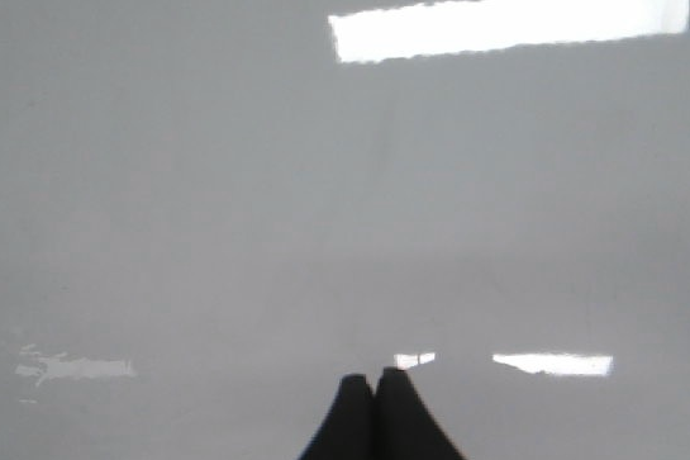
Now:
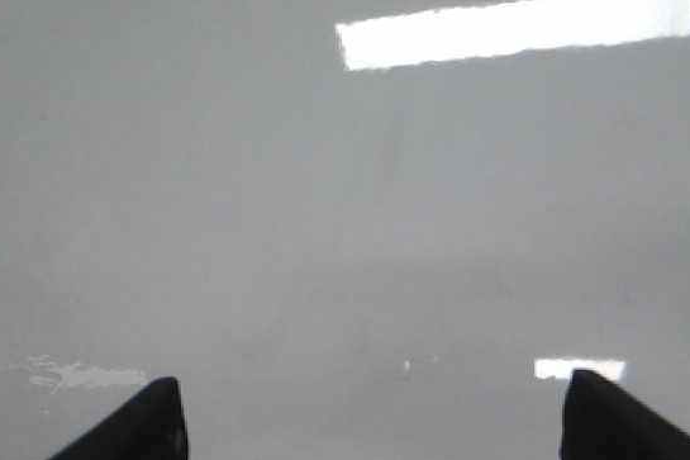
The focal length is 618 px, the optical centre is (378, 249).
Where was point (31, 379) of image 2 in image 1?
[17, 369]
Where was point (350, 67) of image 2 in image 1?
[341, 59]
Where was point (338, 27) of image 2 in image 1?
[330, 18]
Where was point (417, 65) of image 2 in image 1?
[409, 58]
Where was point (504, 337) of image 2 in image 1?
[492, 332]
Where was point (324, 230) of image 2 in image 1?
[314, 222]
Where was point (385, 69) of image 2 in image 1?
[377, 61]
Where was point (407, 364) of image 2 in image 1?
[397, 358]
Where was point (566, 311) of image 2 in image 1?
[555, 306]
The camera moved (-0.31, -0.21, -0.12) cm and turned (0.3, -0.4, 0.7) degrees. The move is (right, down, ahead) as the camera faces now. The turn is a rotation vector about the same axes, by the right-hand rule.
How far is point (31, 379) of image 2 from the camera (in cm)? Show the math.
In image 1: (17, 369)
Lens distortion: small
With the camera's turn undone = (17, 369) rotated by (-0.3, 0.4, -0.7) degrees = (24, 376)
Shift in x = 24 - 31 = -7 px, too small to triangulate
Depth by eye: about 37.1 cm
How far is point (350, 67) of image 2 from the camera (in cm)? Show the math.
In image 1: (341, 59)
Lens distortion: small
With the camera's turn undone = (341, 59) rotated by (-0.3, 0.4, -0.7) degrees = (343, 63)
Shift in x = 343 - 350 = -7 px, too small to triangulate
Depth by eye: about 35.1 cm
